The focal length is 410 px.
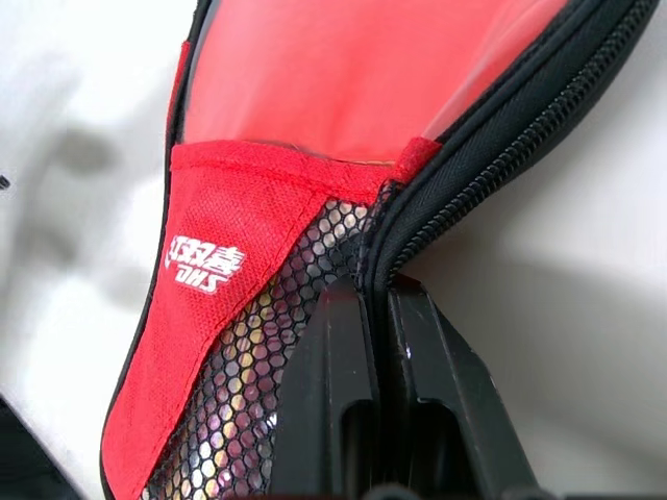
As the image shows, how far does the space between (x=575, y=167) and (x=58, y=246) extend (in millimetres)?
258

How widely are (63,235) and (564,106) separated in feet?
0.842

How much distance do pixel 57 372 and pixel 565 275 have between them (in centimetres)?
22.8

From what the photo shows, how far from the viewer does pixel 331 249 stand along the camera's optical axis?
0.098 metres

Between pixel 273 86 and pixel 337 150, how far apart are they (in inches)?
1.56

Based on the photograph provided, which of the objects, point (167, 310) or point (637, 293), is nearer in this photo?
point (637, 293)

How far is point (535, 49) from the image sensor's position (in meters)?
0.072

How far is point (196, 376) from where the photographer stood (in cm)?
10.6

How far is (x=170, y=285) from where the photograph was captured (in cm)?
12.2

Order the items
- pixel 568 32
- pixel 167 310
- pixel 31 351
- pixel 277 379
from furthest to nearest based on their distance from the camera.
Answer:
pixel 31 351 > pixel 167 310 > pixel 277 379 > pixel 568 32

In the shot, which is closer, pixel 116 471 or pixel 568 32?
pixel 568 32

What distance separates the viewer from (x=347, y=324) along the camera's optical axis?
0.071 m

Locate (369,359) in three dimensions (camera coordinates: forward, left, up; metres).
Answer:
(0.067, -0.007, -0.018)

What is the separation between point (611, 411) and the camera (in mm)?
85

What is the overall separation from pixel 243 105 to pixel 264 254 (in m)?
0.061

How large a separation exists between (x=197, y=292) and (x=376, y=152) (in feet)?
0.200

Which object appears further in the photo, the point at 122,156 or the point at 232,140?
the point at 122,156

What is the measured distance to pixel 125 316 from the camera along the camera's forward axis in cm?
18.9

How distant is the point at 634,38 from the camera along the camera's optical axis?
0.239ft

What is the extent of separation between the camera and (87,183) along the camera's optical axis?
0.237 metres

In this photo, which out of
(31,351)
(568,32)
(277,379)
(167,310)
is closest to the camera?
(568,32)

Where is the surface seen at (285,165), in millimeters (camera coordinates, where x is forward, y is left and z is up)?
(112, 11, 23)

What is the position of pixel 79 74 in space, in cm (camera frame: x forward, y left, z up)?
(27.8, 16.8, 11.9)
